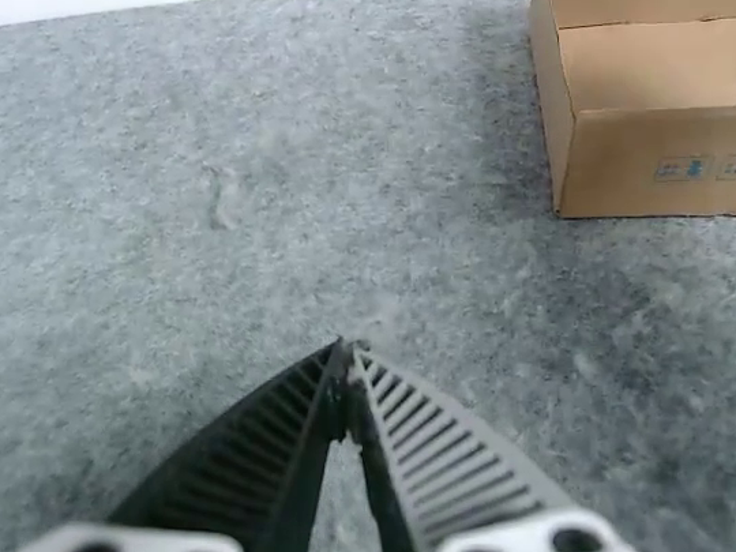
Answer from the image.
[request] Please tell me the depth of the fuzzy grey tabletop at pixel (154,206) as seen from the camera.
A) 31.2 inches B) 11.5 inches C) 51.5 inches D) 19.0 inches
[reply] B) 11.5 inches
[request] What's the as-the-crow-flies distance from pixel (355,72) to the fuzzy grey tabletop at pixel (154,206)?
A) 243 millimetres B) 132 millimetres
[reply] B) 132 millimetres
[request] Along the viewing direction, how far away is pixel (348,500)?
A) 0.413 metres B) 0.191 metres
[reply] B) 0.191 metres
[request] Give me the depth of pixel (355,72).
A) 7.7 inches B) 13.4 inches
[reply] B) 13.4 inches
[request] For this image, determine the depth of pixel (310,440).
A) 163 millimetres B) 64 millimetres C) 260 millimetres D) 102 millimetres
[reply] D) 102 millimetres
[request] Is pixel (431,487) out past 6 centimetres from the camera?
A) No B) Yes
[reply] B) Yes
